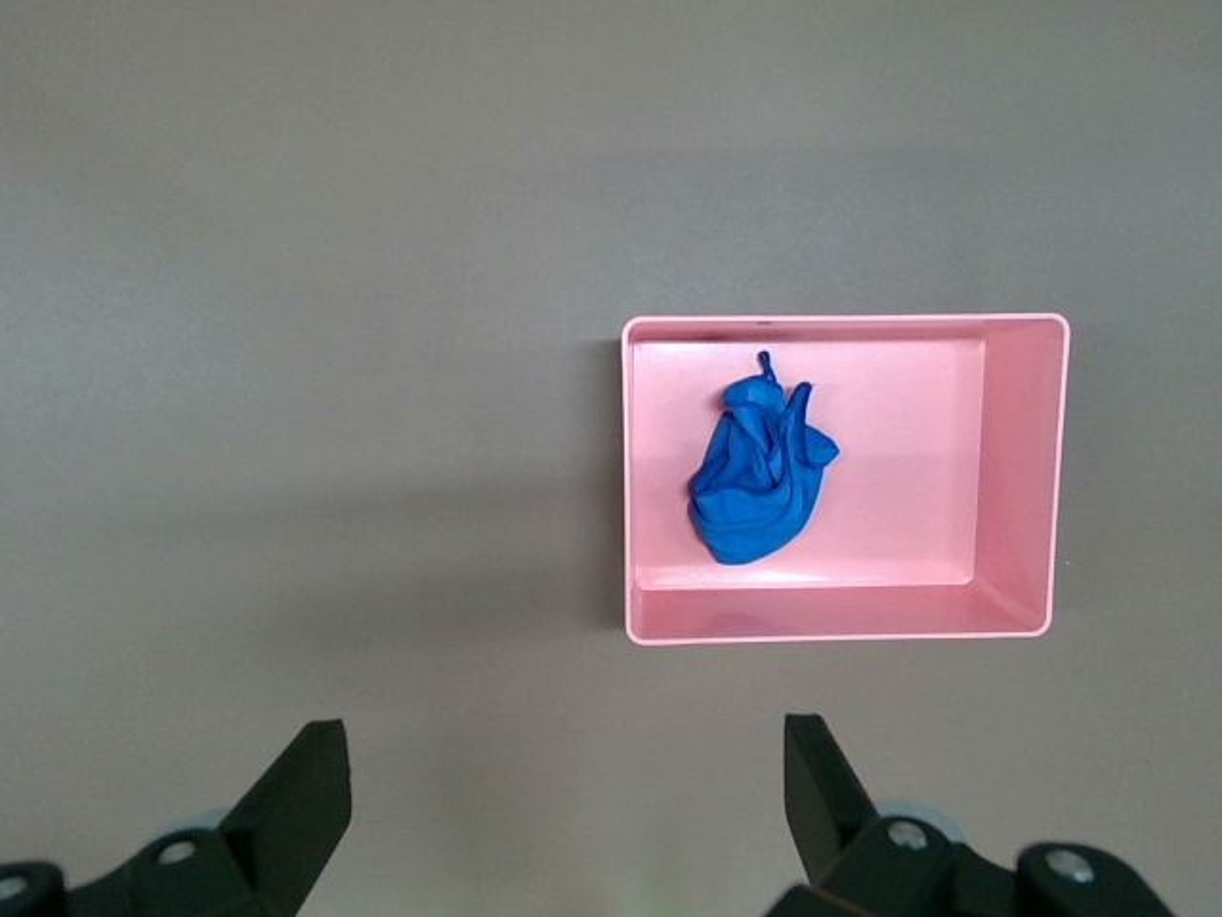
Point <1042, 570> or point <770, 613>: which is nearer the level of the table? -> point <770, 613>
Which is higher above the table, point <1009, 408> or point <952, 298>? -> point <1009, 408>
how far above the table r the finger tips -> 46.8 cm
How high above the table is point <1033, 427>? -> 5.7 cm
